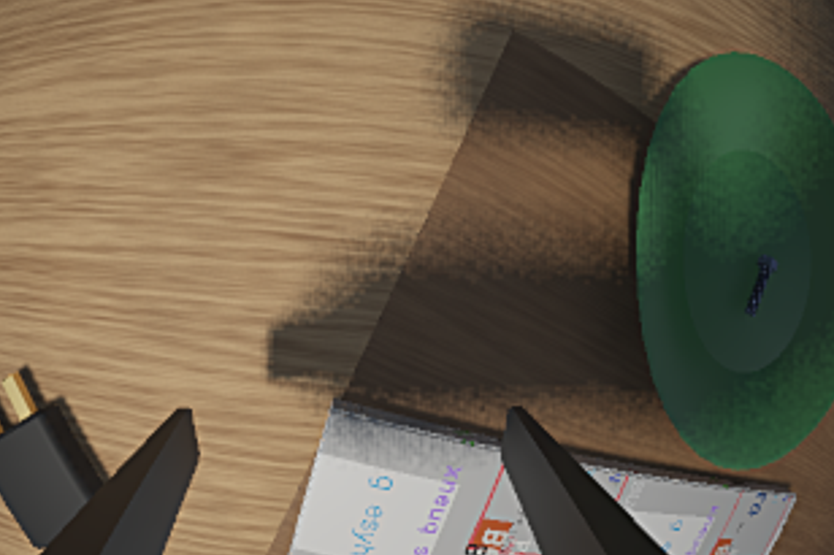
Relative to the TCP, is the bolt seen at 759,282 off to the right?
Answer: yep
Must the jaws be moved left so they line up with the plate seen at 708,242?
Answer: nope
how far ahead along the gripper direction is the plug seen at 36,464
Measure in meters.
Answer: 0.018 meters.
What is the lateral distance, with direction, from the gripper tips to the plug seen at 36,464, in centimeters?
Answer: Approximately 10.7 centimeters left.
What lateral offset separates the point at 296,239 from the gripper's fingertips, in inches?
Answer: Looks like 0.6 inches left.
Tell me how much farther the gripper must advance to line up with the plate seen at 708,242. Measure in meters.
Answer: Close to 0.045 meters.
